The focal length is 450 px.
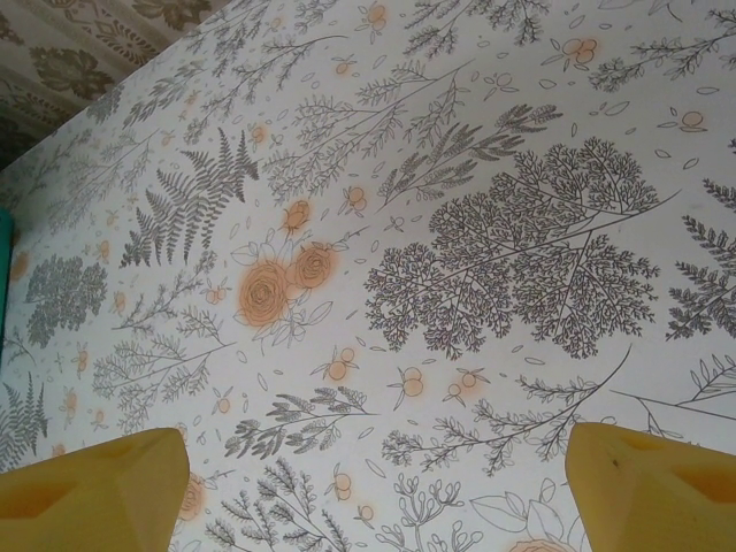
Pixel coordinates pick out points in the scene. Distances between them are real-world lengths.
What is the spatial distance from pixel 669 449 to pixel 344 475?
0.197 m

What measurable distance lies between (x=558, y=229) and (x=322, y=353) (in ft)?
0.482

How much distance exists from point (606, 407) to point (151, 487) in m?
0.183

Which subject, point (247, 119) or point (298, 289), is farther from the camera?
point (247, 119)

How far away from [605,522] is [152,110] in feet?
1.474

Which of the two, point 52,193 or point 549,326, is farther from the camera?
point 52,193

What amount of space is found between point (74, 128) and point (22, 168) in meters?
0.097

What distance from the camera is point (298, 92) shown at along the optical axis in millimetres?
323

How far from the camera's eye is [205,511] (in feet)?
0.928

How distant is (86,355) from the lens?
14.74 inches

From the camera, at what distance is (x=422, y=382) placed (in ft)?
0.770

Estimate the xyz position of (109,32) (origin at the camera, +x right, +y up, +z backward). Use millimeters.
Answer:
(-246, 229, -418)

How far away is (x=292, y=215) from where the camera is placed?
30.1cm

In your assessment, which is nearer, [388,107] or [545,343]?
[545,343]

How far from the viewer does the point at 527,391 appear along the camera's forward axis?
0.210 m

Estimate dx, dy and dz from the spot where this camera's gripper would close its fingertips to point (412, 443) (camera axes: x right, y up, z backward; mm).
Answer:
(20, -51, -137)

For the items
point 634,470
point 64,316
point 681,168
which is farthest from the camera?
point 64,316

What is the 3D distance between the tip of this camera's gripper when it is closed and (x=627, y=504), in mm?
46

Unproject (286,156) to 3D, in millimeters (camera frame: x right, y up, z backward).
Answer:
(-59, 83, -315)

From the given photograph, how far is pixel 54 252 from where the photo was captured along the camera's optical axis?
433 millimetres

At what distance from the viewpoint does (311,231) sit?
290 millimetres

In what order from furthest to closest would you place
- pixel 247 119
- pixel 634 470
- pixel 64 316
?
pixel 64 316
pixel 247 119
pixel 634 470

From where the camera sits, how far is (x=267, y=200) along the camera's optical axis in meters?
0.314

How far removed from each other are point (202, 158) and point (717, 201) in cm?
33.5

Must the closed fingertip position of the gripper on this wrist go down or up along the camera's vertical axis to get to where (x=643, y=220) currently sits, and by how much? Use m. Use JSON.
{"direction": "up", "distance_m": 0.061}

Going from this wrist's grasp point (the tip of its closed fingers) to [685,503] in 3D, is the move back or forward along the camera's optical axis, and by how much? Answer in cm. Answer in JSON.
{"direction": "back", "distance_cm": 3.3}

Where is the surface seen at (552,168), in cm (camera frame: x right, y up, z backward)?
(9.2, 5.4, -22.7)
